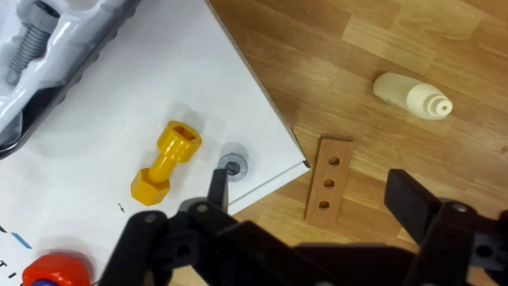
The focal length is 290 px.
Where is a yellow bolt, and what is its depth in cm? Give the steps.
Location: (164, 165)
Edge pixels: (142, 203), (188, 126)
Size in the image = sqrt((188 - 142)^2 + (203 - 126)^2) = 90 px
True size: about 7.2 cm
Depth = focal length * true size / size in the image = 290 * 7.2 / 90 = 23.2 cm
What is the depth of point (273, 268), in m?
0.078
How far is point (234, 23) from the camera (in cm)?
31.5
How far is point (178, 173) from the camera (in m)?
0.250
